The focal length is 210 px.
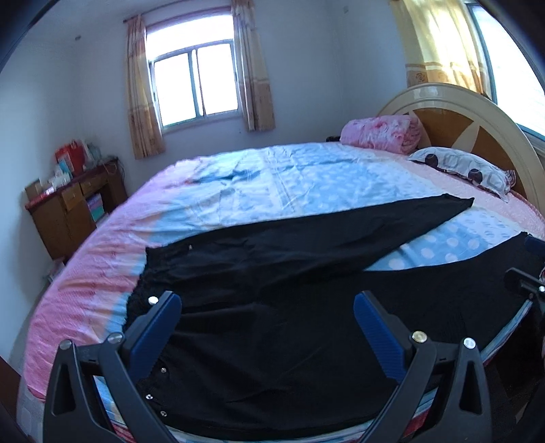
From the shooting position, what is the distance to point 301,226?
1.447ft

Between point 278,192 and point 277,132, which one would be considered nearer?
point 278,192

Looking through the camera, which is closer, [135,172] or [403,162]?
[403,162]

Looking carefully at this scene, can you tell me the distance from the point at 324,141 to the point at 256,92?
976mm

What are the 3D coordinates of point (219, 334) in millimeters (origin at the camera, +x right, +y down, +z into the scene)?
(-58, 126, 232)

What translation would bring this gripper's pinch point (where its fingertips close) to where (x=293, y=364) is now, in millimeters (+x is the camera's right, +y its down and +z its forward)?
(30, 109, 64)

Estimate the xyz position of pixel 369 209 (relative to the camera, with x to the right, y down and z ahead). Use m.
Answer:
(0.257, -0.060, 0.474)

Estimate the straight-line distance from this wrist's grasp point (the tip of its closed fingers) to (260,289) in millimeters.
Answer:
167

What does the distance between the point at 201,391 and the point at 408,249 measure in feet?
1.311

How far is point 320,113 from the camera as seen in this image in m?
2.086

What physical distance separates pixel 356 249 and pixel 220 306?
0.808ft

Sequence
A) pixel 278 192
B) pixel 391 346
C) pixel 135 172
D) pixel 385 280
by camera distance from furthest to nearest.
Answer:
pixel 135 172 > pixel 278 192 > pixel 385 280 > pixel 391 346

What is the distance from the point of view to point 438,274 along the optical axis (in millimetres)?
247

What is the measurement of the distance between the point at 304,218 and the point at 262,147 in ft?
6.486

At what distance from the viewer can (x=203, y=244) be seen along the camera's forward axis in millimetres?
417

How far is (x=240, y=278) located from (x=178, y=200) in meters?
0.456

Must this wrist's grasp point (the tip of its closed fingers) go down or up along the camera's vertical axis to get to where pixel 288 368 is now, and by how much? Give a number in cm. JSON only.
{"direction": "down", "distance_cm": 11.2}

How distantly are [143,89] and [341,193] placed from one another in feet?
7.723

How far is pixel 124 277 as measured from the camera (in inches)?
13.31

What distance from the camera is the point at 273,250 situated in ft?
1.192

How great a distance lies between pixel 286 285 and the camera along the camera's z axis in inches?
11.41

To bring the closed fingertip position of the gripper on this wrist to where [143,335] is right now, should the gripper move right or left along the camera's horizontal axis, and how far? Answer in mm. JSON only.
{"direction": "left", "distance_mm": 50}

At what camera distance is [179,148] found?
2070 millimetres

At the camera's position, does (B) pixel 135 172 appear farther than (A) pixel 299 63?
Yes

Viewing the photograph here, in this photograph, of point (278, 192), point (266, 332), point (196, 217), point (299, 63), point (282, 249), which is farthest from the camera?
point (299, 63)

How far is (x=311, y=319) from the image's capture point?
9.49 inches

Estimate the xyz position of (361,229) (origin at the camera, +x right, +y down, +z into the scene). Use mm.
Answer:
(196, -7, 398)
